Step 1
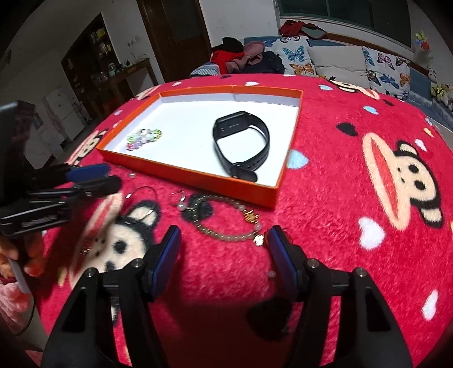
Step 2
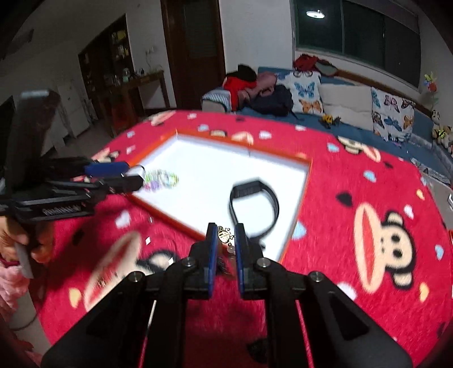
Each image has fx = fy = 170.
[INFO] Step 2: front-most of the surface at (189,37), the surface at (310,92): The surface at (310,92).
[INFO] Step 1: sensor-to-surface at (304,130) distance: 20.5 cm.
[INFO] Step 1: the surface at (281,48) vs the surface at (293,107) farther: The surface at (281,48).
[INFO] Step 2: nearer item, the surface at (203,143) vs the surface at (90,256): The surface at (90,256).
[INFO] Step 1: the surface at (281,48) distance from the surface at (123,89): 254.1 cm.
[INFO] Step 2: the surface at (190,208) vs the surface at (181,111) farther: The surface at (181,111).
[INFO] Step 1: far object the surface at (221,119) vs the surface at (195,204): The surface at (221,119).
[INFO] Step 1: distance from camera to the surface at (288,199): 14.8 cm.
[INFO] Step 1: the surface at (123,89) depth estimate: 223.7 cm.
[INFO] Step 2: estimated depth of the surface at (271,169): 29.2 cm.
